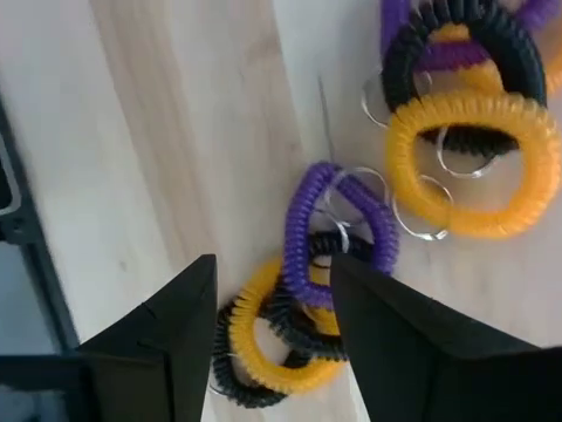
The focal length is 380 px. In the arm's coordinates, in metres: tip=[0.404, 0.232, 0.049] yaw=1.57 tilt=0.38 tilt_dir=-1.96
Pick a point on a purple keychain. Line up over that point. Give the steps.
Purple keychain: pixel (312, 239)
Where the gripper would land: (308, 238)
Gap right in the picture: about 0.001 m
Gap up in the picture: about -0.002 m
Picture right, in the arm's axes = (cos(yaw), sin(yaw)) = (cos(1.57), sin(1.57)) = (0.001, 1.000)
Picture up, in the arm's axes = (-sin(yaw), cos(yaw)) = (-1.000, 0.001)
Move = gap right * picture right + gap up * picture up = 0.001 * (0.001, 1.000) + (-0.002) * (-1.000, 0.001) = (0.002, 0.001) m
Goal = tip + move = (0.404, 0.232) + (0.002, 0.001) = (0.406, 0.233) m
Length of the move = sqrt(0.002^2 + 0.001^2) = 0.002 m
Lined up before the move (within 0.02 m)? 0.002 < 0.02, so yes
